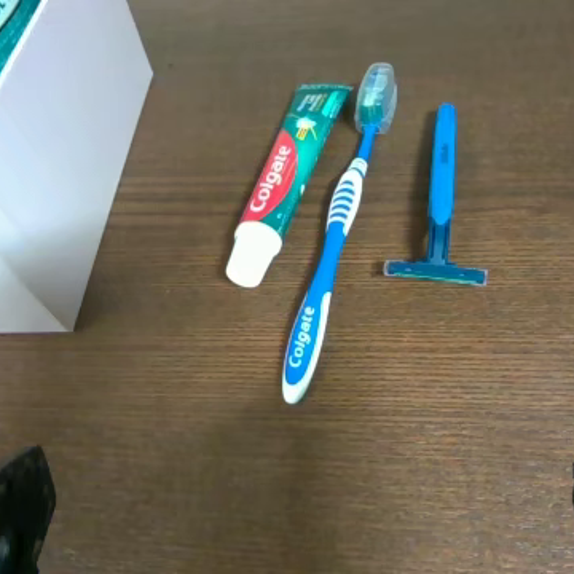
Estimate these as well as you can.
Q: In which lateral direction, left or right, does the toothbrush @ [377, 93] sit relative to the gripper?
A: Should be right.
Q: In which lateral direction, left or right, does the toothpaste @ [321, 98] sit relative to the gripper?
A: Should be right.
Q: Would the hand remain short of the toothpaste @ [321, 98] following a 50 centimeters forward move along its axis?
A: no
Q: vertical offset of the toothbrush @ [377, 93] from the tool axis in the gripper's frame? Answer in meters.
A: You'd move 0.050 meters up.
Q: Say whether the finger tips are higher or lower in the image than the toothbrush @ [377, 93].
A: The finger tips are lower in the image.
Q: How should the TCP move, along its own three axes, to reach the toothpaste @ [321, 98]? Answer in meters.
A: The gripper should go 0.010 meters right, 0.046 meters up and 0.234 meters forward.
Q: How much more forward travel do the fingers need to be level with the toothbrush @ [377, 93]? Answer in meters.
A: Around 0.217 meters forward.
